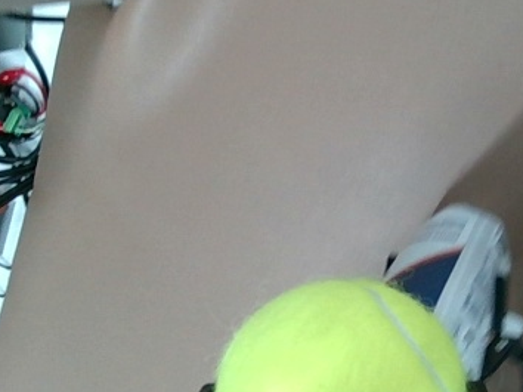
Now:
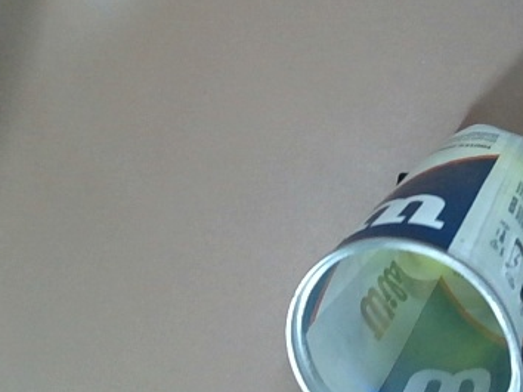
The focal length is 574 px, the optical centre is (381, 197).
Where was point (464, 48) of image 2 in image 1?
[437, 146]
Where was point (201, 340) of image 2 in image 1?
hidden
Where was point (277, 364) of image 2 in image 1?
hidden
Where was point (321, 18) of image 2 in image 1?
[322, 118]
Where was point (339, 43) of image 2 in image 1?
[337, 138]
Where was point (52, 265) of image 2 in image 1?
[96, 304]
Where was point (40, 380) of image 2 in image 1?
out of view
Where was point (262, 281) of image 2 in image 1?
hidden
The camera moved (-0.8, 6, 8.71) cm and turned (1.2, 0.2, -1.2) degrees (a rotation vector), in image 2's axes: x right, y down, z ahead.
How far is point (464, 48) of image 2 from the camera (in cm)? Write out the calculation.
Same point in image 1: (437, 146)
Lens distortion: small
Without the rotation = (437, 146) rotated by (-1.2, -0.2, 1.2) degrees = (436, 159)
Parallax in y = 159 - 48 = 111 px
Pixels from centre = 159 - 197 = -38 px
Depth = (focal length * move down - pixels from centre * move ahead) / parallax = (574 * 6 - (-38) * 8.71) / 111 = (3444 - (-330.98)) / 111 = 3774.98 / 111 = 34.0 cm
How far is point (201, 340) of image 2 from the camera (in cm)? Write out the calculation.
Same point in image 1: hidden, so can't triangulate
Estimated depth ≈ 49.9 cm
